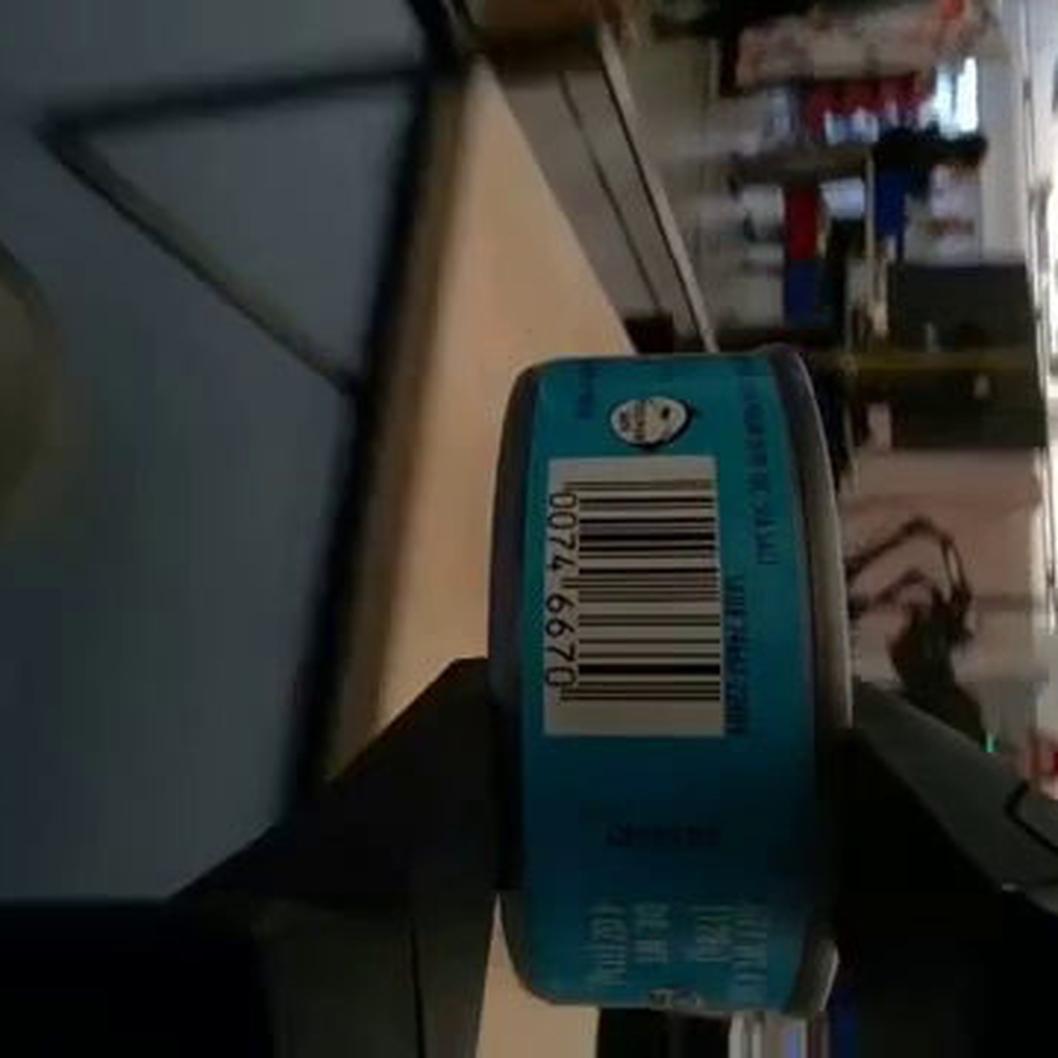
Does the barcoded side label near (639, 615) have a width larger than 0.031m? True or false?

false

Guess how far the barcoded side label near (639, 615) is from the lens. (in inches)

The depth is 3.6in.

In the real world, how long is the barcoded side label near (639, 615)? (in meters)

0.028m or so.

